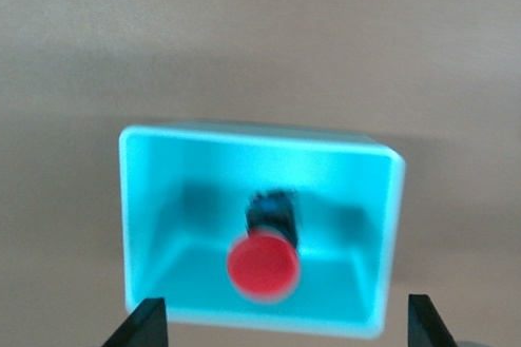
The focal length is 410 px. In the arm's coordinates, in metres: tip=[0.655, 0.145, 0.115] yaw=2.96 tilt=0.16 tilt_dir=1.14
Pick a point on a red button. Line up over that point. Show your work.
Red button: pixel (262, 267)
Where the gripper would land: (308, 195)
Gap right in the image ≈ -0.020 m
Gap up in the image ≈ -0.011 m
Image right, in the arm's axes = (cos(yaw), sin(yaw)) = (cos(2.96), sin(2.96)) = (-0.984, 0.181)
Image up, in the arm's axes = (-sin(yaw), cos(yaw)) = (-0.181, -0.984)
Move = gap right × image right + gap up × image up = -0.020 × (-0.984, 0.181) + (-0.011) × (-0.181, -0.984) = (0.022, 0.007) m
Target = tip + move = (0.655, 0.145) + (0.022, 0.007) = (0.677, 0.152) m
Distance to move = √(0.022² + 0.007²) = 0.023 m
Lined up before the move (within 0.02 m)? 0.023 ≥ 0.02, so no
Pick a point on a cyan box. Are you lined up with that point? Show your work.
Cyan box: pixel (196, 257)
Where the gripper would land: (308, 195)
Gap right in the image ≈ -0.078 m
Gap up in the image ≈ -0.040 m
Image right, in the arm's axes = (cos(yaw), sin(yaw)) = (cos(2.96), sin(2.96)) = (-0.984, 0.181)
Image up, in the arm's axes = (-sin(yaw), cos(yaw)) = (-0.181, -0.984)
Move = gap right × image right + gap up × image up = -0.078 × (-0.984, 0.181) + (-0.040) × (-0.181, -0.984) = (0.084, 0.025) m
Target = tip + move = (0.655, 0.145) + (0.084, 0.025) = (0.739, 0.170) m
Distance to move = √(0.084² + 0.025²) = 0.088 m
Lined up (within 0.02 m)? 0.088 ≥ 0.02, so no
